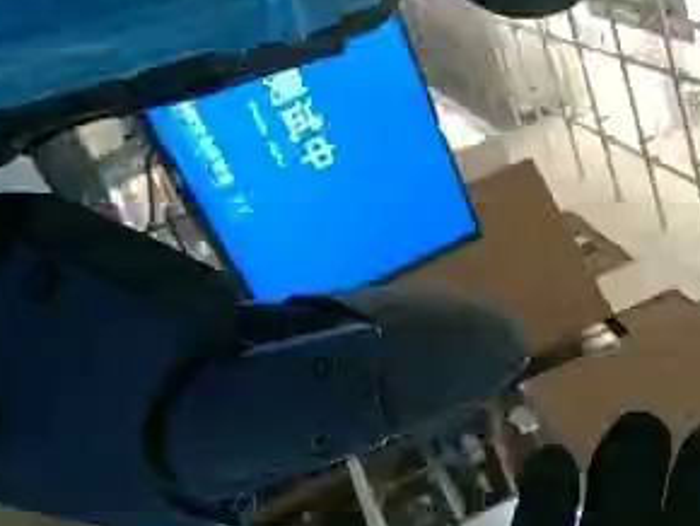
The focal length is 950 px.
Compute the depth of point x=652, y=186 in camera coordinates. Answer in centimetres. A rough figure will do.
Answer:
522 cm.
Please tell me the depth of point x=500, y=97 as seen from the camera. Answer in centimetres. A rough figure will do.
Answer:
585 cm.
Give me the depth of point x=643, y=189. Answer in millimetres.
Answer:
5383 mm.
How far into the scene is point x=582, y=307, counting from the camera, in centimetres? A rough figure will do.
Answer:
435 cm.
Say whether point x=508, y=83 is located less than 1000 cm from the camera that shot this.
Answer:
Yep.
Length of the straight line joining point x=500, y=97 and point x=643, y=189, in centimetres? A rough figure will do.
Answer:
107 cm.
